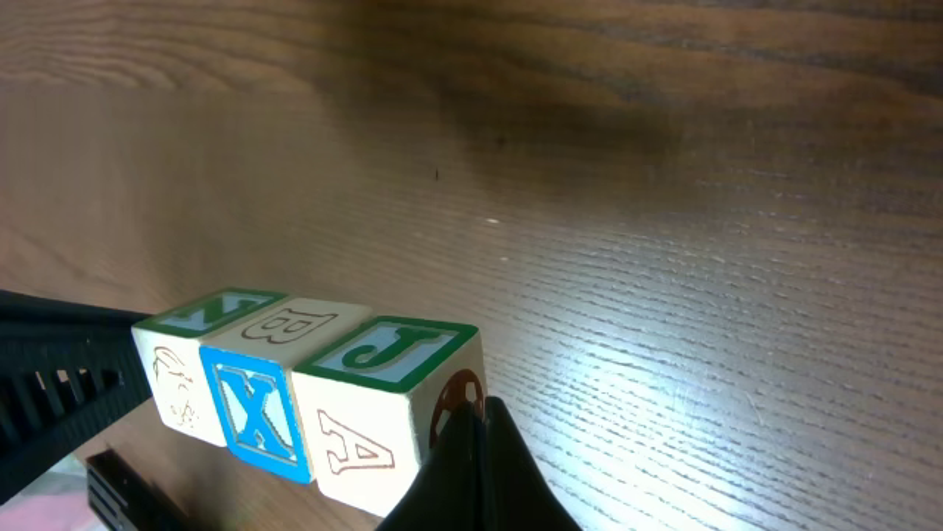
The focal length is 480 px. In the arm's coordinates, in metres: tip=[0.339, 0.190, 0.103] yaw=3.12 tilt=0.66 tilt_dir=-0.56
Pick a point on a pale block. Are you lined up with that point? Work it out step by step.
Pale block: at (171, 334)
Where the gripper would land if lowered straight down: (626, 328)
Error right in the image ~ -0.073 m
Error up in the image ~ 0.014 m
Image right, in the arm's axes = (cos(yaw), sin(yaw)) = (cos(3.12), sin(3.12)) = (-1.000, 0.022)
Image up, in the arm's axes = (-sin(yaw), cos(yaw)) = (-0.022, -1.000)
Move = error right * image right + error up * image up = -0.073 * (-1.000, 0.022) + 0.014 * (-0.022, -1.000) = (0.073, -0.016) m
Goal = tip + move = (0.339, 0.190) + (0.073, -0.016) = (0.412, 0.174) m
Length of the move = sqrt(0.073**2 + (-0.016)**2) = 0.075 m
Lined up (within 0.02 m)? 0.075 >= 0.02, so no
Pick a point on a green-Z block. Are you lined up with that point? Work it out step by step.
Green-Z block: at (391, 353)
Where the gripper would land if lowered straight down: (626, 328)
Error right in the image ~ -0.016 m
Error up in the image ~ 0.016 m (measured parallel to the ground, though from here the point appears below the landing spot)
Image right, in the arm's axes = (cos(yaw), sin(yaw)) = (cos(3.12), sin(3.12)) = (-1.000, 0.022)
Image up, in the arm's axes = (-sin(yaw), cos(yaw)) = (-0.022, -1.000)
Move = error right * image right + error up * image up = -0.016 * (-1.000, 0.022) + 0.016 * (-0.022, -1.000) = (0.016, -0.016) m
Goal = tip + move = (0.339, 0.190) + (0.016, -0.016) = (0.355, 0.174) m
Length of the move = sqrt(0.016**2 + (-0.016)**2) = 0.023 m
Lined up (within 0.02 m)? 0.023 >= 0.02, so no
